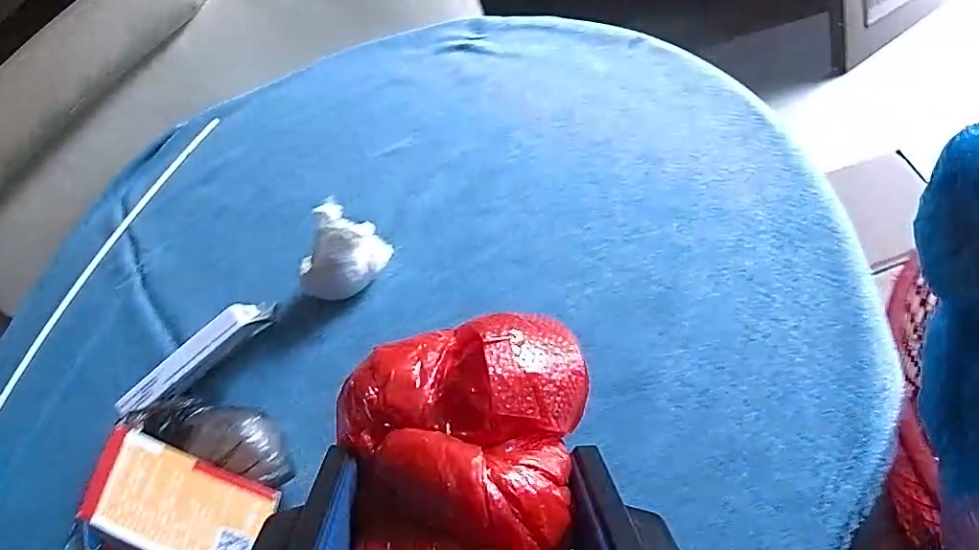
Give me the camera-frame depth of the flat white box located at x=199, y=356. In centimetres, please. It's roughly 32.6 cm from the lens.
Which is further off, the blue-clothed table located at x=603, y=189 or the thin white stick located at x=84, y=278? The thin white stick, it's more distant.
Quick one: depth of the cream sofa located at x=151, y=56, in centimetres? Its depth is about 65.4 cm.
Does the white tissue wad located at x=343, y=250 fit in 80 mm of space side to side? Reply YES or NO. YES
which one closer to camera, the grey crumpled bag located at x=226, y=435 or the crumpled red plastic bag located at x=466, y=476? The crumpled red plastic bag is nearer the lens.
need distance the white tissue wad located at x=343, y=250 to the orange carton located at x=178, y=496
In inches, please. Close to 6.6 in.
